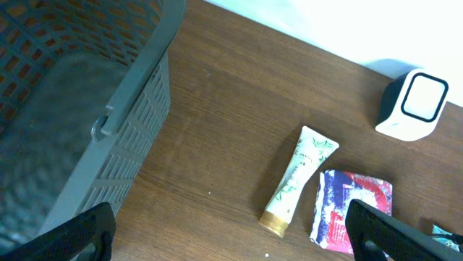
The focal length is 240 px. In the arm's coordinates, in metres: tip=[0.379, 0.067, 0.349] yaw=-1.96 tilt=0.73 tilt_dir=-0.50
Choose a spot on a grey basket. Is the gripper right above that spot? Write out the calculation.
Grey basket: at (79, 94)
Spot straight below the gripper: (210, 199)
Error right in the picture ~ -0.246 m
Error up in the picture ~ 0.180 m
Picture right, in the arm's axes = (cos(yaw), sin(yaw)) = (cos(-1.96), sin(-1.96)) = (-0.379, -0.925)
Picture up, in the arm's axes = (-sin(yaw), cos(yaw)) = (0.925, -0.379)
Move = error right * picture right + error up * picture up = -0.246 * (-0.379, -0.925) + 0.180 * (0.925, -0.379) = (0.260, 0.159) m
New position = tip + move = (0.379, 0.067) + (0.260, 0.159) = (0.639, 0.226) m
Distance to move = sqrt(0.260**2 + 0.159**2) = 0.305 m
Lined up (within 0.02 m)? 0.305 >= 0.02, so no
